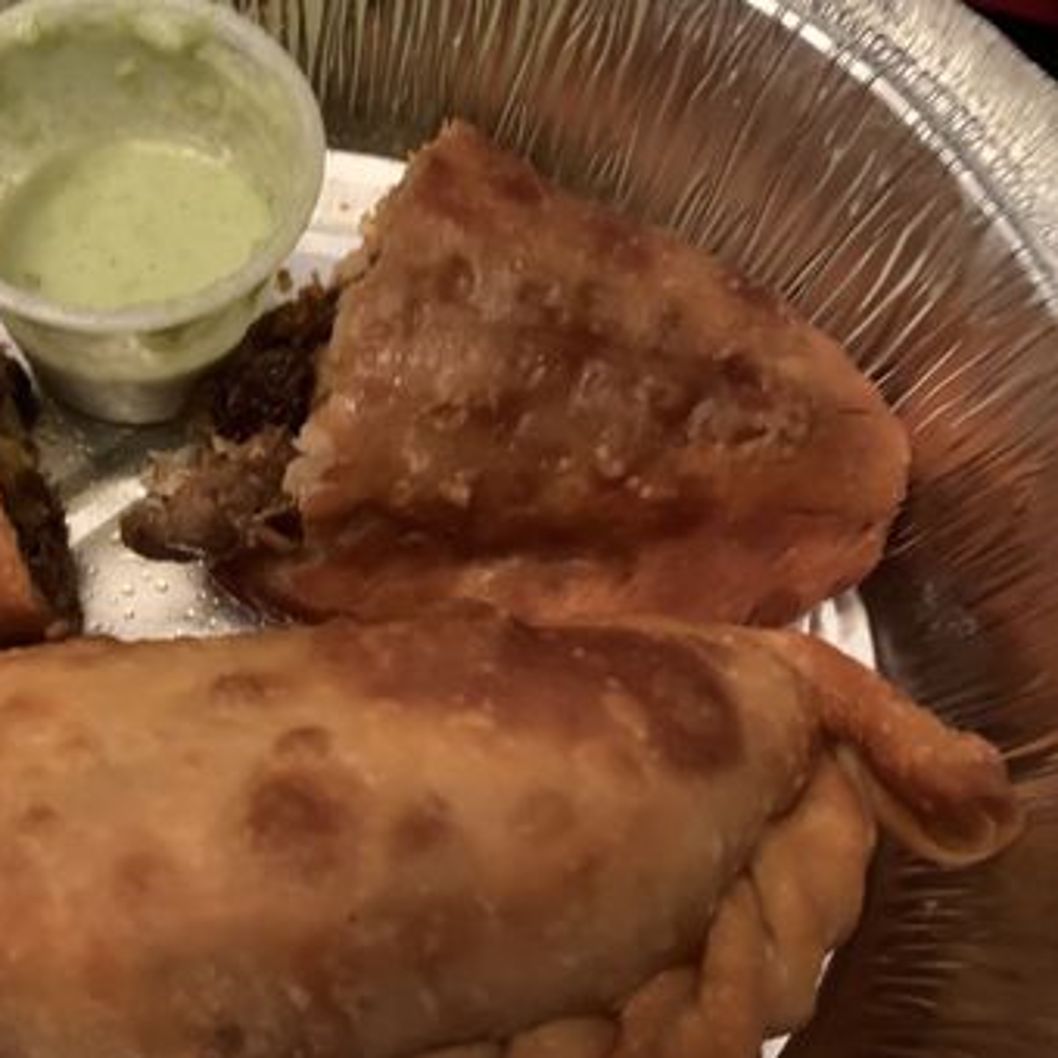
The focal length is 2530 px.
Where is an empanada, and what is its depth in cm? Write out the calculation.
Pixel: (536, 424)
Edges: (157, 468), (903, 430)
Span in the image = sqrt((903 - 157)^2 + (468 - 430)^2) = 747 px
Real span ≈ 10.6 cm
Depth = focal length * real span / span in the image = 2530 * 10.6 / 747 = 35.9 cm
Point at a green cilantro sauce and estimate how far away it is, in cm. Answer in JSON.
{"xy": [129, 225], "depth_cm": 37.4}
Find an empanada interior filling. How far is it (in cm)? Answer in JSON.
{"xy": [14, 452], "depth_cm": 37.2}
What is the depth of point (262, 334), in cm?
37.9
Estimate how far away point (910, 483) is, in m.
0.371
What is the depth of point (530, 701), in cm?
32.0
